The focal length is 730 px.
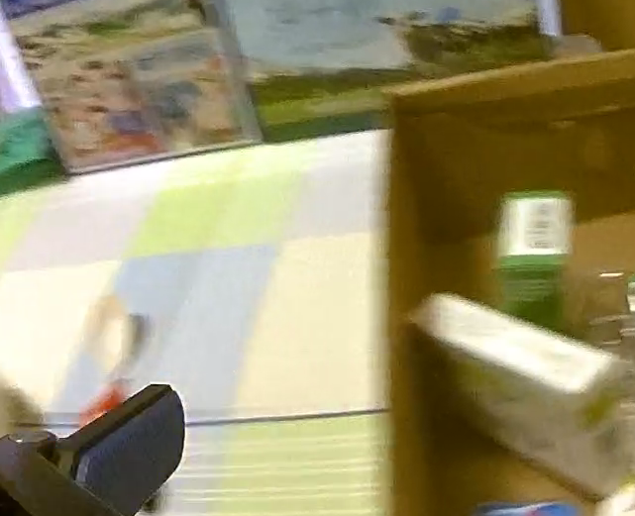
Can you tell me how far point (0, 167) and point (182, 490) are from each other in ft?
1.578

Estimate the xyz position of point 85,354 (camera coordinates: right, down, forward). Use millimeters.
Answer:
(-180, 75, 553)

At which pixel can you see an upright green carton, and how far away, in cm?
[532, 258], 33.5 cm

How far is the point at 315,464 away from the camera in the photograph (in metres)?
0.424

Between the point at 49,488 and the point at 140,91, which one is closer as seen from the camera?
the point at 49,488

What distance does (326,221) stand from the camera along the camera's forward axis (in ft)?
1.956

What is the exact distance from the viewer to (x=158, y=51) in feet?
2.163

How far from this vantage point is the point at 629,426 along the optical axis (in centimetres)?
34.1

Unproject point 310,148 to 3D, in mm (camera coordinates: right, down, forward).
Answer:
(-7, -102, 688)

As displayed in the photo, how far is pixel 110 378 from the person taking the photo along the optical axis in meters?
0.525

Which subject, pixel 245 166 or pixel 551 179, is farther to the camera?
pixel 245 166

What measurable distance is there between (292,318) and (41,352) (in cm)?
21.5

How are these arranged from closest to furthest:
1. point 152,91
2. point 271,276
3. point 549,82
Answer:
point 549,82 < point 271,276 < point 152,91

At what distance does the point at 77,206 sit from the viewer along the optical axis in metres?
0.721

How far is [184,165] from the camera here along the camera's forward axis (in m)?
0.722

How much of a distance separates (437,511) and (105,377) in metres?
0.283

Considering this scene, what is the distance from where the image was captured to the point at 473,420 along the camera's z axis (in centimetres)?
37.9

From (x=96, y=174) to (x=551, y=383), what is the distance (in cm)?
58.4
